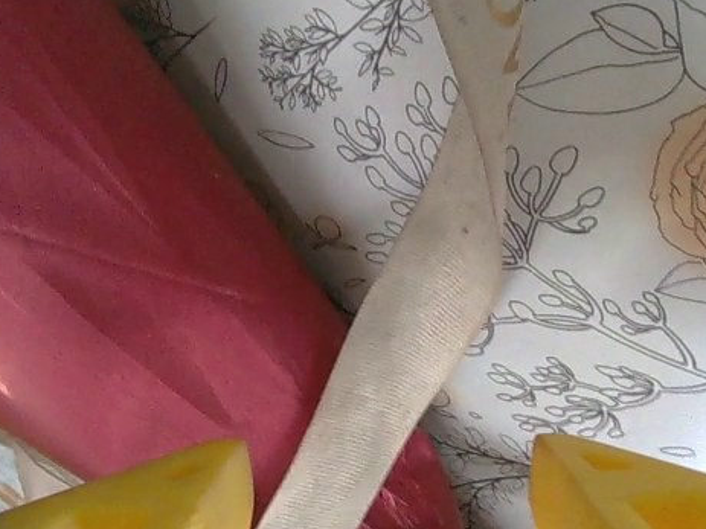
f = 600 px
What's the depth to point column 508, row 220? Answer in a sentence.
The camera sees point column 508, row 220 at a depth of 11.4 centimetres.
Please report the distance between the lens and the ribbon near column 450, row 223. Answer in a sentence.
From the lens, the ribbon near column 450, row 223 is about 11.0 centimetres away.
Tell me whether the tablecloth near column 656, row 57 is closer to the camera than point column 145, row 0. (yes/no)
yes
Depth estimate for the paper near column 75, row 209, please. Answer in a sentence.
The distance from the camera to the paper near column 75, row 209 is 10.4 centimetres.
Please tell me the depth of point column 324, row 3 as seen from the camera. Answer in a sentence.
Relative to the camera, point column 324, row 3 sits at a depth of 10.5 centimetres.
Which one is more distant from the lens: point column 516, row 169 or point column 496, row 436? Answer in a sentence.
Of point column 516, row 169 and point column 496, row 436, the more distant from the viewpoint is point column 496, row 436.
